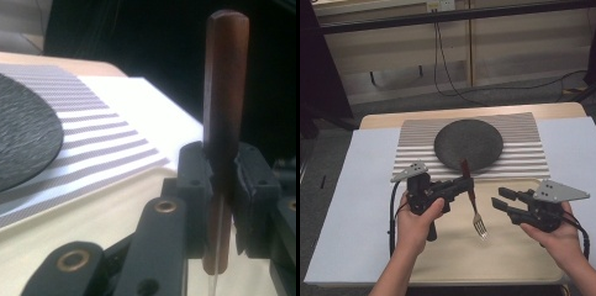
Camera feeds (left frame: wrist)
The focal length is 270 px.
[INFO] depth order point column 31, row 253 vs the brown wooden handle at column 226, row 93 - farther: Point column 31, row 253
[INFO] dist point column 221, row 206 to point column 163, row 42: 3.8ft
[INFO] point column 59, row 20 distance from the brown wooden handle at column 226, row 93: 5.2ft
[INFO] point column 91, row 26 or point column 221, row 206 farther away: Point column 91, row 26
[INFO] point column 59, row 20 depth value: 4.8ft
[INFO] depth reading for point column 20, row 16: 4.9ft
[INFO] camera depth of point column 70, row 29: 4.8ft
